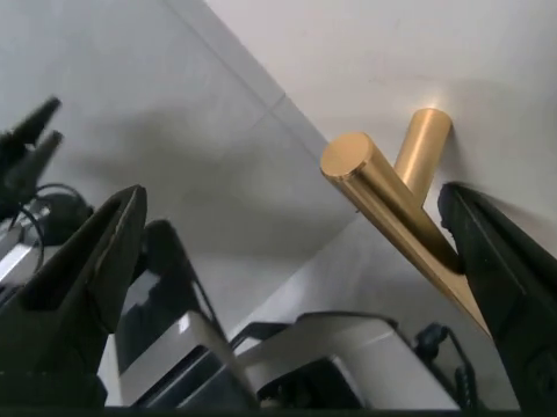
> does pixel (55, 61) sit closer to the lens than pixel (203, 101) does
Yes.
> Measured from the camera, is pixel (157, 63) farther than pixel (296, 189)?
No.
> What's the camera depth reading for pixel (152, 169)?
Roughly 65.3cm.
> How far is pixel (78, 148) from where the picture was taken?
Pixel (78, 148) sits about 59.4cm away.
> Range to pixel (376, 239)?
84.3cm.
